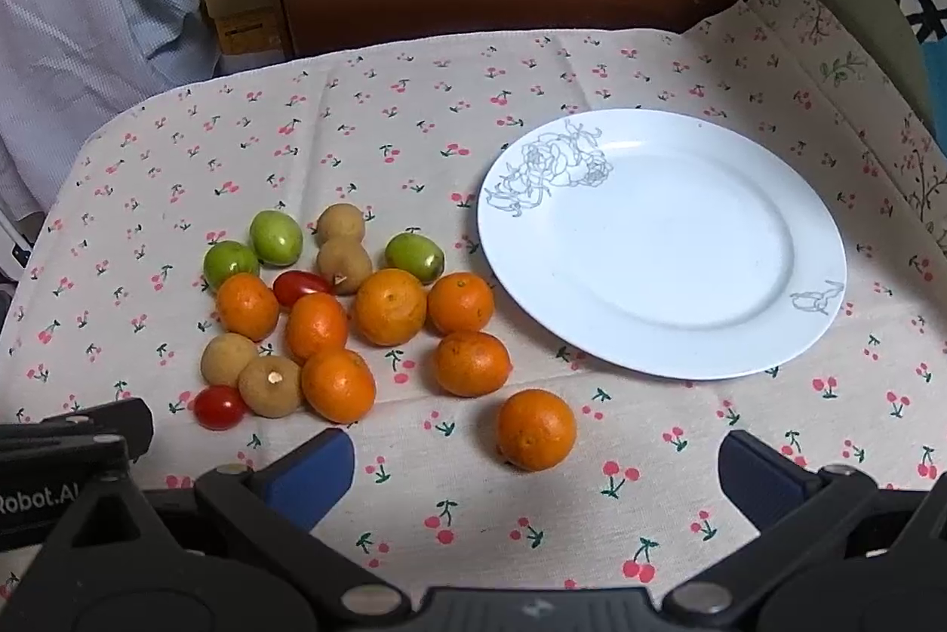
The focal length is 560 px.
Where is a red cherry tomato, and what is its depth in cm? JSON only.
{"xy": [218, 406], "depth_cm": 21.3}
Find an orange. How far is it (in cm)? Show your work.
Pixel: (536, 426)
Endpoints: (536, 389), (536, 470)
Span in pixels = 470 − 389 = 81 px
Actual span ≈ 3.2 cm
Distance = focal length × actual span ÷ span in pixels = 560 × 3.2 ÷ 81 = 22.1 cm
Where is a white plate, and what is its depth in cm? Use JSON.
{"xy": [662, 242], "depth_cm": 29.7}
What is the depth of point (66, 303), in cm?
25.8
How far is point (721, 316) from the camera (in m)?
0.266
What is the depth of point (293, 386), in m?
0.219
